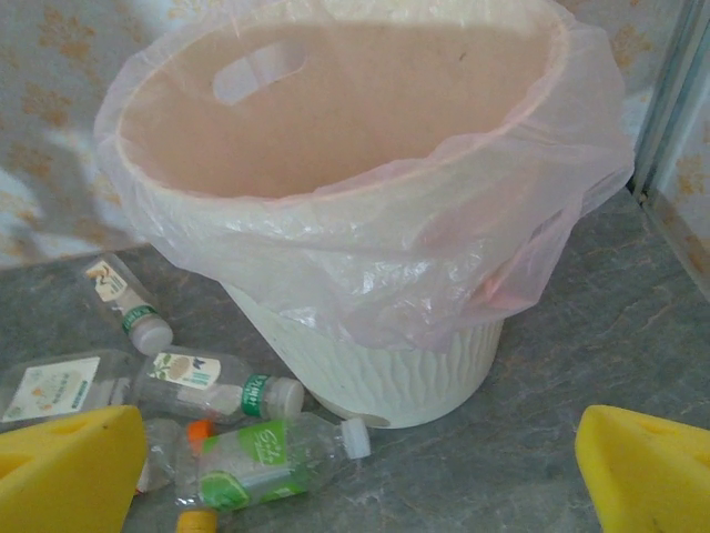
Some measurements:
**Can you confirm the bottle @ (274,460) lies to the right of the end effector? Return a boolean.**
false

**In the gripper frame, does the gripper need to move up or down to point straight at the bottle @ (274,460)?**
down

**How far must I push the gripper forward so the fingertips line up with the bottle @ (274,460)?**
about 17.4 cm

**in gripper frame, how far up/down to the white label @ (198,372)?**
20.3 cm down

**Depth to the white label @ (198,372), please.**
about 41.4 cm

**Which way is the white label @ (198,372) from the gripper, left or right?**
left

